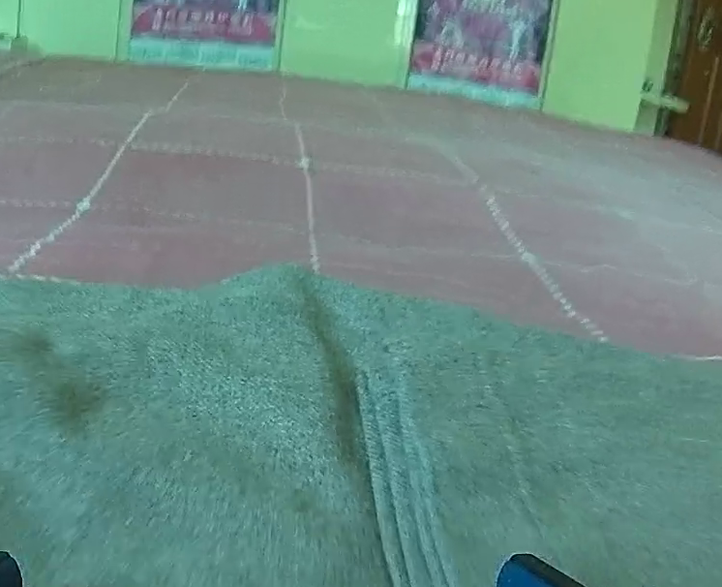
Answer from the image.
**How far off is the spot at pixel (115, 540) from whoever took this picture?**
Around 0.159 m.

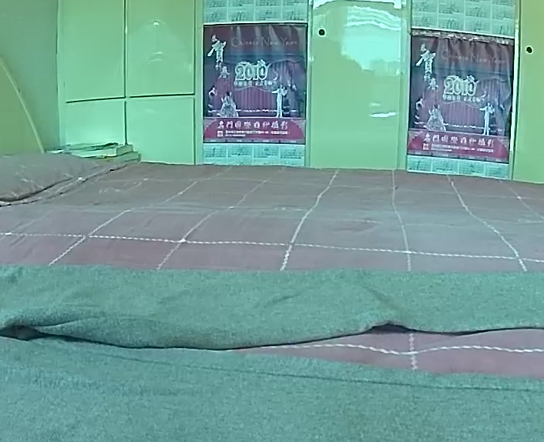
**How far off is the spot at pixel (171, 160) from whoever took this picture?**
Around 2.195 m.

